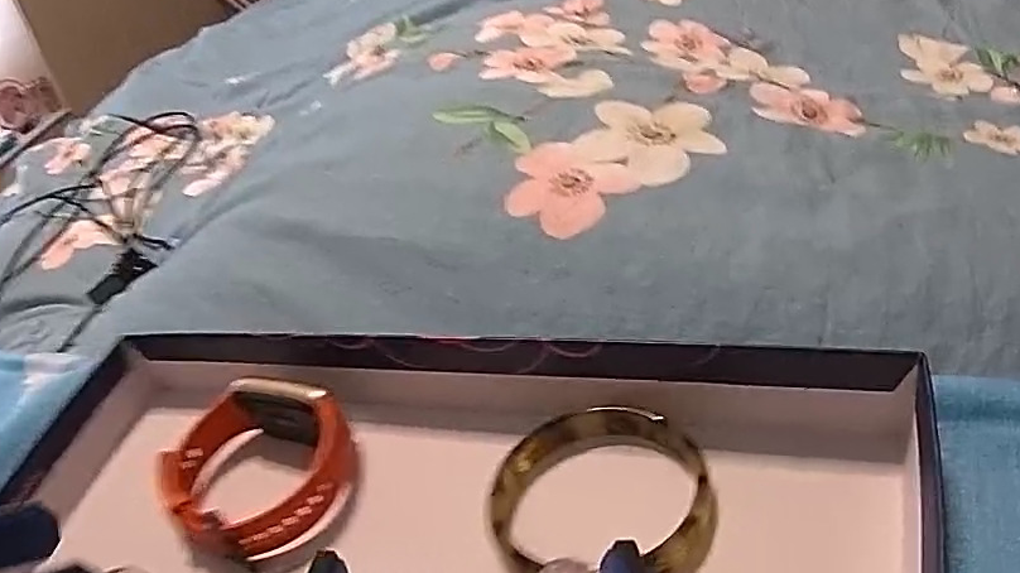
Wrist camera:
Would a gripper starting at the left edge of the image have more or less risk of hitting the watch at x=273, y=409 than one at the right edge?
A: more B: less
A

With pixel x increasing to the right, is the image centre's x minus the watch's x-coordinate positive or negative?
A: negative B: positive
B

